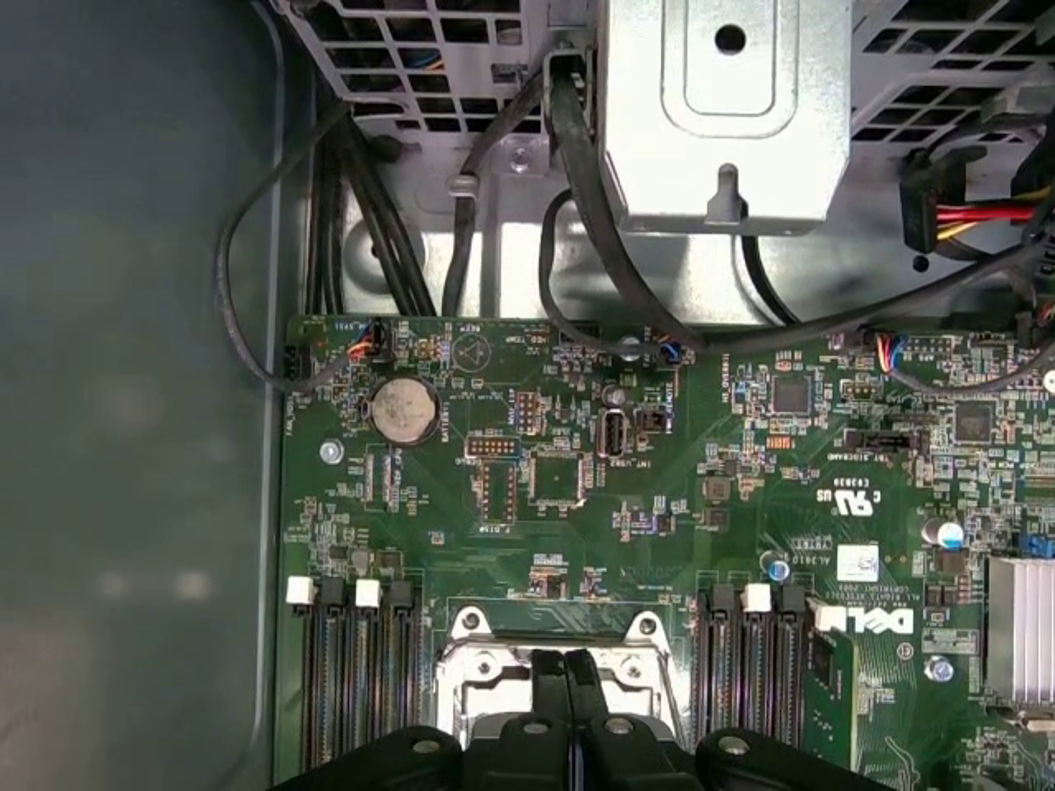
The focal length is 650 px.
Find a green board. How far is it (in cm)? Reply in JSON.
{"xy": [506, 514], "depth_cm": 20.8}
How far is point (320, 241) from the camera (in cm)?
22.5
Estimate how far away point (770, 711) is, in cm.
20.2
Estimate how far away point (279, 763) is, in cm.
20.7
